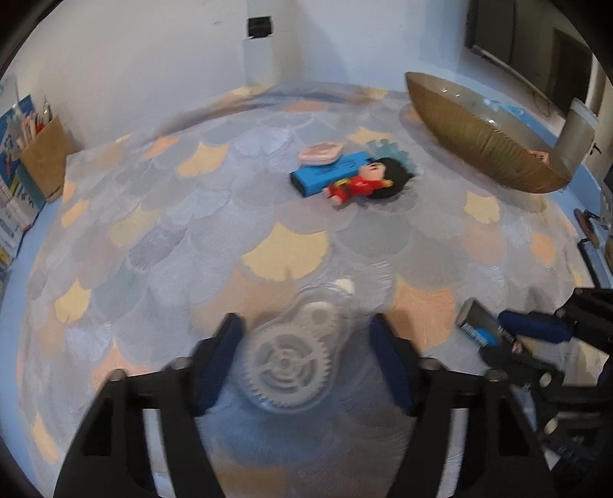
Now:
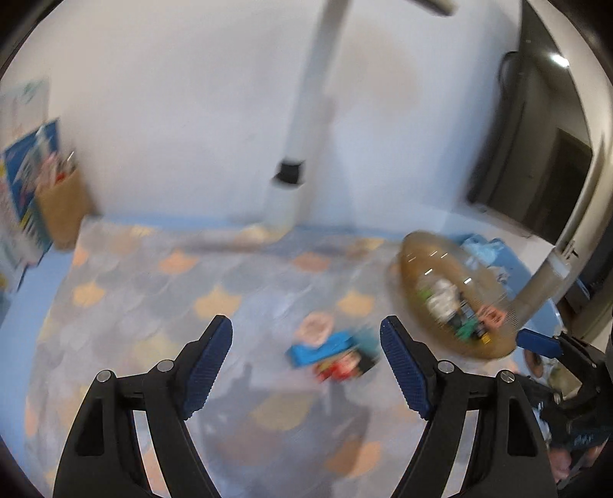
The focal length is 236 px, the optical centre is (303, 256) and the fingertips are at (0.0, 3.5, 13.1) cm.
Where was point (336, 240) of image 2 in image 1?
[331, 88]
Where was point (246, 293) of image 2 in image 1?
[234, 139]
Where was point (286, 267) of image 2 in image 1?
[278, 113]
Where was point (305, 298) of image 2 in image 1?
[305, 130]
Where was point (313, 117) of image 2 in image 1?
out of view
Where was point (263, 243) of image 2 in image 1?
[248, 97]
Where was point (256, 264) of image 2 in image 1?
[244, 117]
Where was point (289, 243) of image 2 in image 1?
[279, 97]
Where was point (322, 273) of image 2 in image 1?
[322, 112]
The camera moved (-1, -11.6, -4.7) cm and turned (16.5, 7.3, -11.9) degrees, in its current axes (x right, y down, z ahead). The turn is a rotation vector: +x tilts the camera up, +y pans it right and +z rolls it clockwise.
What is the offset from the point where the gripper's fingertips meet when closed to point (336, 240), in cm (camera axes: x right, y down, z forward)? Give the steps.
In image 1: (331, 88)
Lens distortion: too large to triangulate
Depth by eye ≈ 37.6 cm
Right of the camera ≈ 5.3 cm
Down from the camera ≈ -2.7 cm
From the fingertips = (right, down, depth) - fingertips = (5.3, -2.7, 37.6) - (0.0, 3.5, 13.1) = (5.3, -6.2, 24.5) cm
If I closed now, would that point be between the fingertips? no
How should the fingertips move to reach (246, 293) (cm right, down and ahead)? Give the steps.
In image 1: (234, 139)
Lens distortion: too large to triangulate
Depth by eye ≈ 28.1 cm
Right of the camera ≈ -7.0 cm
Down from the camera ≈ 4.5 cm
From the fingertips = (right, down, depth) - fingertips = (-7.0, 4.5, 28.1) - (0.0, 3.5, 13.1) = (-7.0, 1.0, 15.0) cm
If I closed now, would that point be between the fingertips? no
